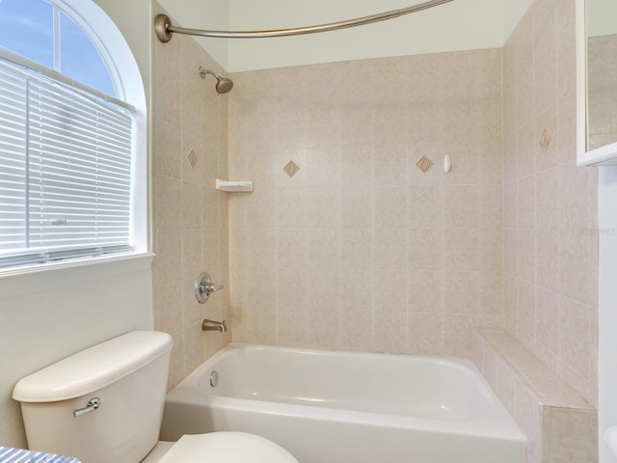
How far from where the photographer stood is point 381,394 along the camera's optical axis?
1.95m

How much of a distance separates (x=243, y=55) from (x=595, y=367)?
2365 millimetres

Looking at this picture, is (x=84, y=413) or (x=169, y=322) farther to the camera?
(x=169, y=322)

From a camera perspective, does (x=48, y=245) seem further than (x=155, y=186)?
No

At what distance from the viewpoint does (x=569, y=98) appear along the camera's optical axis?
1.21 meters

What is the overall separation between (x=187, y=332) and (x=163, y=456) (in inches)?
25.3

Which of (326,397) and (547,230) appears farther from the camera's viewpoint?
(326,397)

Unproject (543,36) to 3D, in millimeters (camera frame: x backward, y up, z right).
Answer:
(-1406, 843, 1013)

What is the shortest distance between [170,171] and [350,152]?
1052 millimetres

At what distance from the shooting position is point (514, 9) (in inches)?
68.2

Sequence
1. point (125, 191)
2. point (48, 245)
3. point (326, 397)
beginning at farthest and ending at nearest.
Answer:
point (326, 397)
point (125, 191)
point (48, 245)

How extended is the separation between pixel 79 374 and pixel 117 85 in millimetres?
1114

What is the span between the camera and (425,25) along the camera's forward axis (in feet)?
6.32

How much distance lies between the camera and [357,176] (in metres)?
2.01

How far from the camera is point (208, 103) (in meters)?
1.89

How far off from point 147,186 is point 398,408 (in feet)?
5.93

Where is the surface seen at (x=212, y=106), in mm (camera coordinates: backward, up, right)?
(-1943, 745, -572)

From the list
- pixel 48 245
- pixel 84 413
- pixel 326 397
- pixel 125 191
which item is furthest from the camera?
pixel 326 397

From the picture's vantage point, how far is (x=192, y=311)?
5.61 feet

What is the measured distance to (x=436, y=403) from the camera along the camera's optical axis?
6.13ft

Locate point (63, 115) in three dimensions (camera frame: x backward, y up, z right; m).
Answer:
(-1.07, 0.38, -0.80)

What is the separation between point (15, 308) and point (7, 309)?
0.9 inches

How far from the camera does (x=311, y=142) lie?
2.06m
